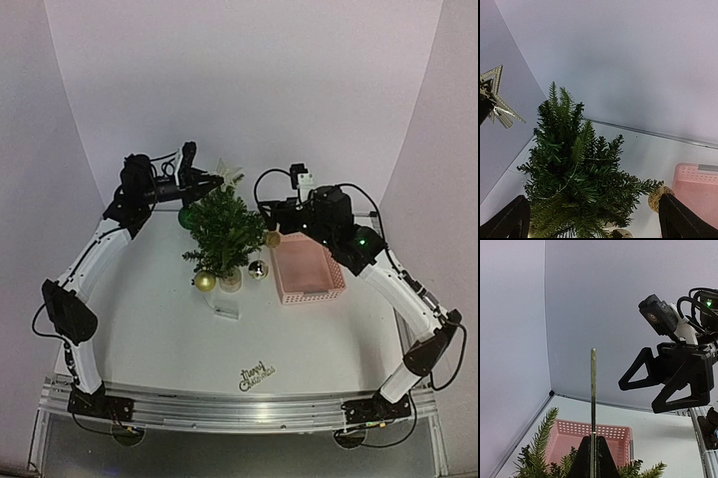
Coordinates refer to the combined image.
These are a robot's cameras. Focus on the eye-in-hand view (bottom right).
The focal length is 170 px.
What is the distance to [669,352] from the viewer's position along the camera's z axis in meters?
0.229

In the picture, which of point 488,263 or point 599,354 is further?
point 599,354

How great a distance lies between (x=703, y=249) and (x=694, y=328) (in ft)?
1.793

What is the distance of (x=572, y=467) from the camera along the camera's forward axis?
62mm

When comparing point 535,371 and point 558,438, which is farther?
point 535,371

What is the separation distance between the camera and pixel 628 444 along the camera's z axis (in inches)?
20.28

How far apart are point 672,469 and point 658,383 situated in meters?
0.440

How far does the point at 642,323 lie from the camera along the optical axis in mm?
662

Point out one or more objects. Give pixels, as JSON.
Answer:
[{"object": "star", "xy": [593, 388]}]

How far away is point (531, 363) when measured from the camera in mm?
675

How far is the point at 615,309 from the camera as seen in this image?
0.661m

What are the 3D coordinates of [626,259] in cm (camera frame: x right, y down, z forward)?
(10.8, -38.3, 56.9)

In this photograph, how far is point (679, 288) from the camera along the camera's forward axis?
0.572 meters

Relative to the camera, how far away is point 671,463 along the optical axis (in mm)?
496

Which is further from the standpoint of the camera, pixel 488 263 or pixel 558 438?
pixel 558 438

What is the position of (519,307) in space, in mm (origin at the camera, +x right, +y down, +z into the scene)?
(-283, -182, 536)

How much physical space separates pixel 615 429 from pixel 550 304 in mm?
587

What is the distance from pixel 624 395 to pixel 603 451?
764mm
